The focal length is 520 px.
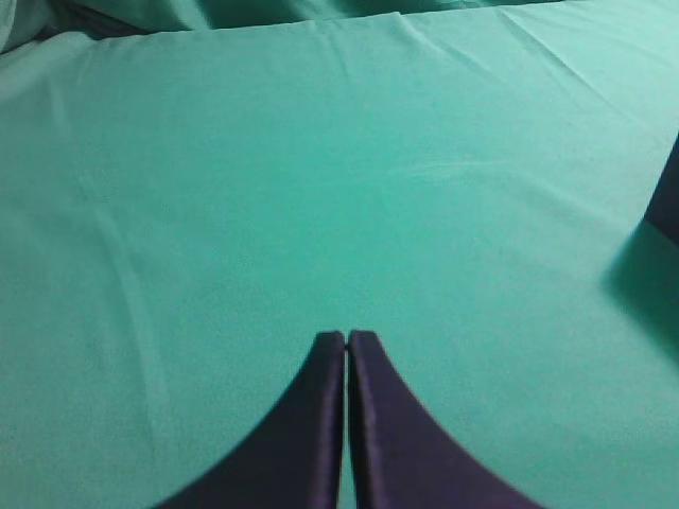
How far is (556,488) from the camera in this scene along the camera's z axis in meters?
0.222

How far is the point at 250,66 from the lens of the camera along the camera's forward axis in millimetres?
520

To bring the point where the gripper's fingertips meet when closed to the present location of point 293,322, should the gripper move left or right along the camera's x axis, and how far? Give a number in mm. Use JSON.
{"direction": "left", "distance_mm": 28}

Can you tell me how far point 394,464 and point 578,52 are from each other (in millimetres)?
554

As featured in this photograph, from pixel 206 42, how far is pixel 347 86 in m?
0.182

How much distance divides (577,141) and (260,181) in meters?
0.249

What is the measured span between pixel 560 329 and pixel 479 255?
0.215ft

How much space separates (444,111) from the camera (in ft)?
1.475

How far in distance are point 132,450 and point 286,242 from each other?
0.147 m

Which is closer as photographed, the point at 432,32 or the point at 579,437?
the point at 579,437

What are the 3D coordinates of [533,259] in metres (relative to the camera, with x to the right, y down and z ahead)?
(0.118, 0.013, 0.319)

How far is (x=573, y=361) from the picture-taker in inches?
10.49

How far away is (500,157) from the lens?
0.398 metres

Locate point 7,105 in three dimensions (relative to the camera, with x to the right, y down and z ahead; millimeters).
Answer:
(-296, -118, 470)

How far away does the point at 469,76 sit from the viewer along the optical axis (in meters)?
0.494

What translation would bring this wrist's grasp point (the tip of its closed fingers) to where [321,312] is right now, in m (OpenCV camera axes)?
(-0.012, 0.011, 0.174)

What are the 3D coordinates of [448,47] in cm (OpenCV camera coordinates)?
(11.1, -19.5, 53.7)

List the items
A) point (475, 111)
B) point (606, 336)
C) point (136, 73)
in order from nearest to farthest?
point (606, 336)
point (475, 111)
point (136, 73)

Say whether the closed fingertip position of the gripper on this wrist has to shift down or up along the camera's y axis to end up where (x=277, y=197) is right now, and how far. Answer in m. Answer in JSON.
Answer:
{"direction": "up", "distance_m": 0.060}

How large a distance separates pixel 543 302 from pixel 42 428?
26.7 cm

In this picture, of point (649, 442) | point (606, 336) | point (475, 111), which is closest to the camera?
point (649, 442)

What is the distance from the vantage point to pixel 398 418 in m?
0.081

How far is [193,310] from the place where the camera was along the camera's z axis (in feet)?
0.988

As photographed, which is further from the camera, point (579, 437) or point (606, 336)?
point (606, 336)

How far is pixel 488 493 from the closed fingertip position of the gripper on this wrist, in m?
0.061

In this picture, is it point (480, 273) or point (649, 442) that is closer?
point (649, 442)

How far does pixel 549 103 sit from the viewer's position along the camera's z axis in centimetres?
45.5
